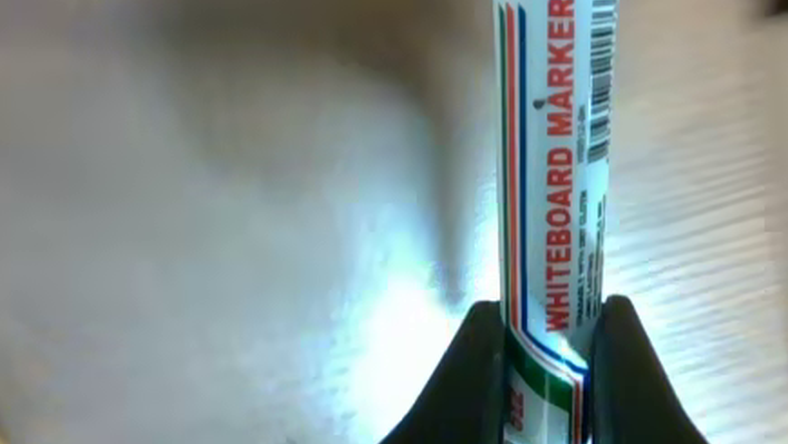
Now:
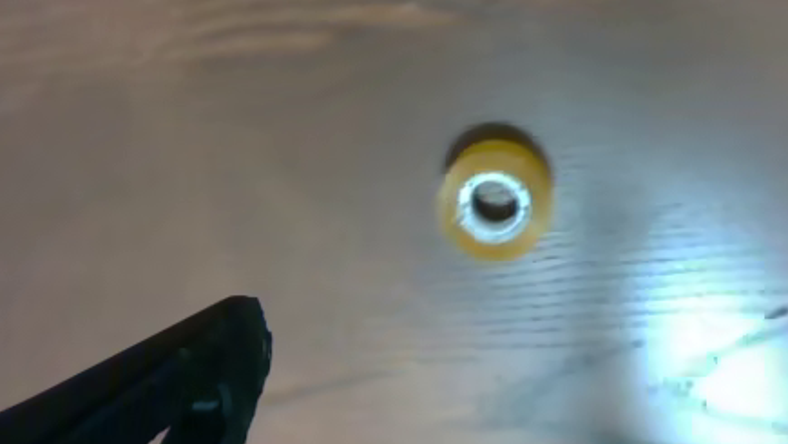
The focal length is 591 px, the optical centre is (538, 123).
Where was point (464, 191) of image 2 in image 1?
out of view
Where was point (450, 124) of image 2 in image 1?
out of view
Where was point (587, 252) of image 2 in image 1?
out of view
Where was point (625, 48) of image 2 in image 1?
[151, 173]
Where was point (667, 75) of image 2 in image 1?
[249, 218]
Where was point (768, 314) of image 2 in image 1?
out of view
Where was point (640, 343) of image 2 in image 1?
out of view
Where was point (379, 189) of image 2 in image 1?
out of view
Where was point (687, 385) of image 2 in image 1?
out of view
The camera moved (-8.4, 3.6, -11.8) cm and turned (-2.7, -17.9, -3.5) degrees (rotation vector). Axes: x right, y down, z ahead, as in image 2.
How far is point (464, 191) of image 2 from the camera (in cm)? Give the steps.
Match in image 1: out of view, so can't triangulate
Estimated depth ≈ 27.6 cm
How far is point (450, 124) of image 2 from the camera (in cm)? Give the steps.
Match in image 1: out of view, so can't triangulate
Estimated depth ≈ 28.7 cm
